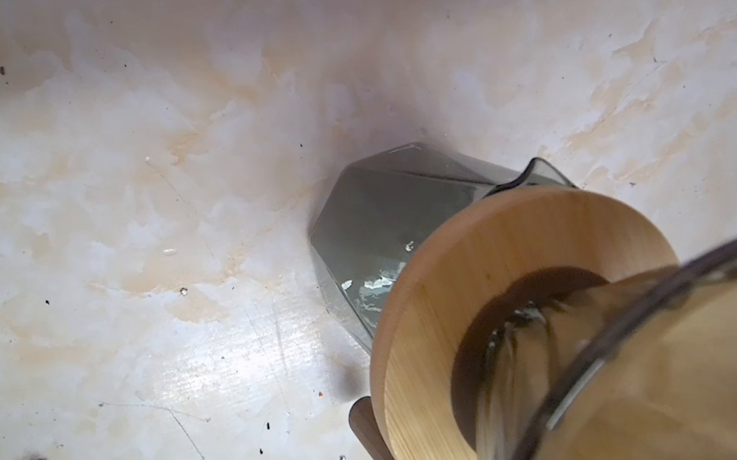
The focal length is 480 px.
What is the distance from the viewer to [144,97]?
19.1 centimetres

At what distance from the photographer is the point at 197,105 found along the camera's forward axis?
19.9cm

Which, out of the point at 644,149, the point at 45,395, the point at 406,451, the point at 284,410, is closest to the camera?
the point at 406,451

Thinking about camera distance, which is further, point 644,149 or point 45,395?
point 644,149

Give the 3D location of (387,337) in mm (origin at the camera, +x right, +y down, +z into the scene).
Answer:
(4, 28, 135)

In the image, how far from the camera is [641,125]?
0.926 ft

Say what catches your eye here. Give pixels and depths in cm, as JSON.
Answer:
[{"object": "wooden collar", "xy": [439, 316], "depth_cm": 13.7}]

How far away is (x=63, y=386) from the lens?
0.666 feet

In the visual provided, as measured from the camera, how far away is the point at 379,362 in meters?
0.137

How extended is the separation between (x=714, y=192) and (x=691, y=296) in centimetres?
26.9

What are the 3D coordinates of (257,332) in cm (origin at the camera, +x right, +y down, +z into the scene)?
(-5.6, 4.8, 23.1)

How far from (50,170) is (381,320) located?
15.4cm

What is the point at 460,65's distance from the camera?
9.40 inches

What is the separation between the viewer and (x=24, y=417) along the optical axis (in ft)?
0.654

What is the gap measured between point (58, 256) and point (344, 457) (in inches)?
7.00

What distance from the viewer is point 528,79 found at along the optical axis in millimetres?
253

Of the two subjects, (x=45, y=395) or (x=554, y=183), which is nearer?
(x=554, y=183)

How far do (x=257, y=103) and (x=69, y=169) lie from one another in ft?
0.285
